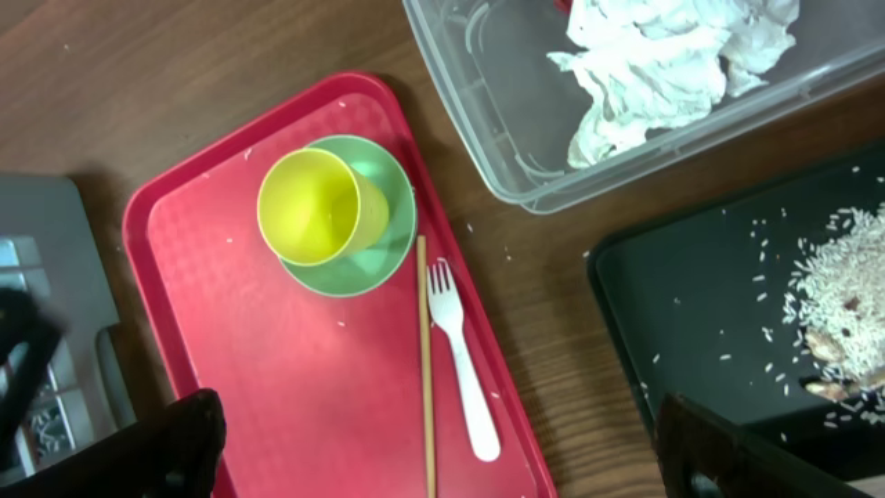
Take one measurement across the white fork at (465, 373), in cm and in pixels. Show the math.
True size ≈ 15.9 cm
Edges: (433, 265), (492, 460)
Size in pixels = √((492 - 433)² + (460 - 265)²) = 204 px
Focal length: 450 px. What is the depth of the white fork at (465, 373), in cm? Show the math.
Distance from the camera = focal length × true size / size in pixels = 450 × 15.9 / 204 = 35.1 cm
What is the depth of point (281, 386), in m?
0.400
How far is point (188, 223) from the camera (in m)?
0.423
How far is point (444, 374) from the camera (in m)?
0.361
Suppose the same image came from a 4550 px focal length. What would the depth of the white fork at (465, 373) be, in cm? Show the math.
Distance from the camera = focal length × true size / size in pixels = 4550 × 15.9 / 204 = 354.6 cm
